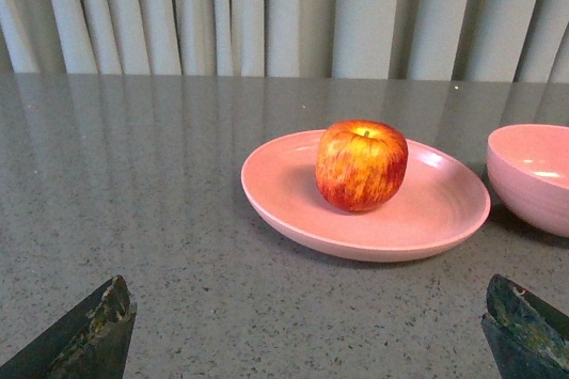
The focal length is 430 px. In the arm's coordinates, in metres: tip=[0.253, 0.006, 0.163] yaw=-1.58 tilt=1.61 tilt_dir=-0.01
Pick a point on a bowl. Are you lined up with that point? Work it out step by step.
Bowl: pixel (567, 206)
Where the gripper would land if it went straight down: below the image
Error right in the image ≈ 0.197 m
Error up in the image ≈ 0.166 m
Image right, in the arm's axes = (cos(yaw), sin(yaw)) = (cos(-1.58), sin(-1.58)) = (-0.009, -1.000)
Image up, in the arm's axes = (-sin(yaw), cos(yaw)) = (1.000, -0.009)
Move = error right · image right + error up · image up = 0.197 · (-0.009, -1.000) + 0.166 · (1.000, -0.009) = (0.164, -0.198) m
Target = tip + move = (0.253, 0.006) + (0.164, -0.198) = (0.417, -0.192) m
Length of the move = √(0.164² + (-0.198)²) = 0.257 m
Lined up (within 0.02 m)? 0.257 ≥ 0.02, so no
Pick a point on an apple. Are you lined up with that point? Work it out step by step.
Apple: pixel (361, 167)
Where the gripper would land if it went straight down: below the image
Error right in the image ≈ 0.064 m
Error up in the image ≈ 0.199 m
Image right, in the arm's axes = (cos(yaw), sin(yaw)) = (cos(-1.58), sin(-1.58)) = (-0.009, -1.000)
Image up, in the arm's axes = (-sin(yaw), cos(yaw)) = (1.000, -0.009)
Move = error right · image right + error up · image up = 0.064 · (-0.009, -1.000) + 0.199 · (1.000, -0.009) = (0.198, -0.066) m
Target = tip + move = (0.253, 0.006) + (0.198, -0.066) = (0.451, -0.060) m
Length of the move = √(0.198² + (-0.066)²) = 0.209 m
Lined up (within 0.02 m)? 0.209 ≥ 0.02, so no
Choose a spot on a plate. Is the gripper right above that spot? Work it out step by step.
Plate: pixel (439, 207)
Where the gripper would land if it went straight down: below the image
Error right in the image ≈ 0.140 m
Error up in the image ≈ 0.224 m
Image right, in the arm's axes = (cos(yaw), sin(yaw)) = (cos(-1.58), sin(-1.58)) = (-0.009, -1.000)
Image up, in the arm's axes = (-sin(yaw), cos(yaw)) = (1.000, -0.009)
Move = error right · image right + error up · image up = 0.140 · (-0.009, -1.000) + 0.224 · (1.000, -0.009) = (0.223, -0.142) m
Target = tip + move = (0.253, 0.006) + (0.223, -0.142) = (0.476, -0.136) m
Length of the move = √(0.223² + (-0.142)²) = 0.264 m
Lined up (within 0.02 m)? 0.264 ≥ 0.02, so no
